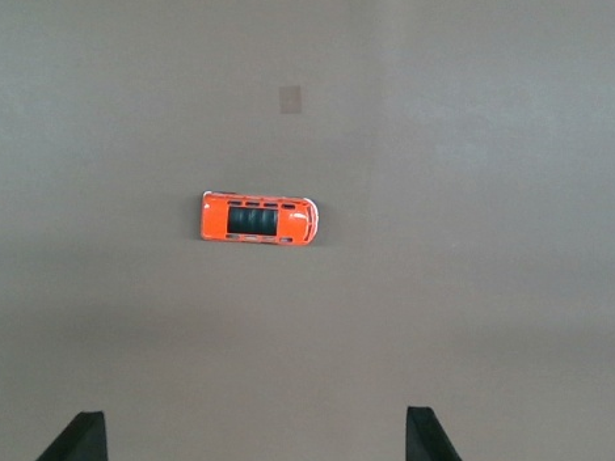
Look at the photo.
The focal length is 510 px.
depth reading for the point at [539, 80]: 56.9cm.
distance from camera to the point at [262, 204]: 51.5cm.
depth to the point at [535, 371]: 61.0cm.
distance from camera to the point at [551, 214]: 58.8cm.
